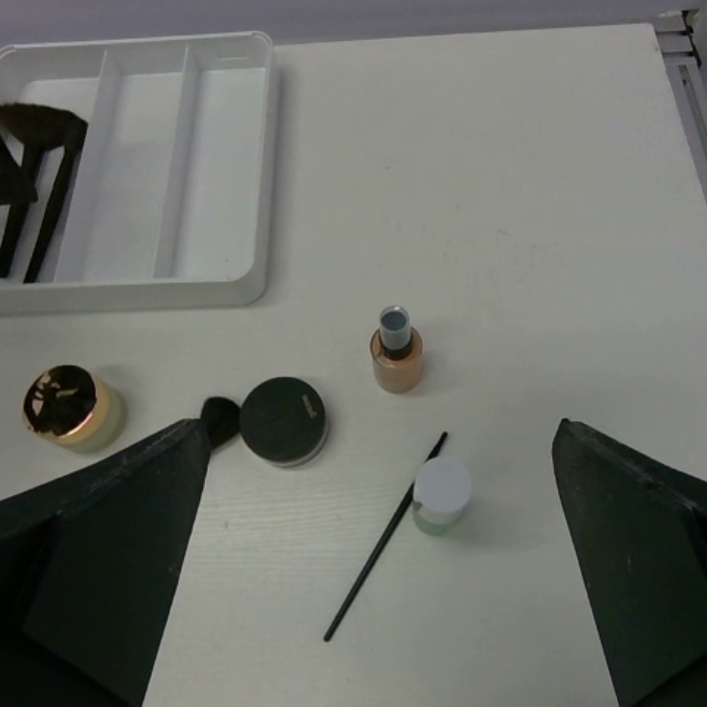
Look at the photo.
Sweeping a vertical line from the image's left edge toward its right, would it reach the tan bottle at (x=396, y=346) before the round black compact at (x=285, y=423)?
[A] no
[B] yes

[A] no

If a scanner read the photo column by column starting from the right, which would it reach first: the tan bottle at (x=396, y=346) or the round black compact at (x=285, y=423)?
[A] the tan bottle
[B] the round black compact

[A] the tan bottle

